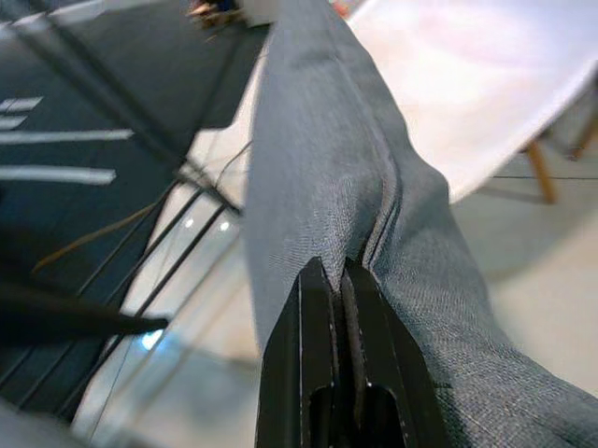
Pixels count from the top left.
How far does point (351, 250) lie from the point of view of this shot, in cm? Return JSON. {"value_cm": 11.5}
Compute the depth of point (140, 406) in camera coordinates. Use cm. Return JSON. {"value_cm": 92.2}
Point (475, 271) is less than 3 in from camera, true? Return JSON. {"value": false}
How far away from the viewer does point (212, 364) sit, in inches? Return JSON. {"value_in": 36.1}
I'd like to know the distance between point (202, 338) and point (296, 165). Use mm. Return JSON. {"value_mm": 886}
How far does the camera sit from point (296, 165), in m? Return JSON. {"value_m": 0.175}
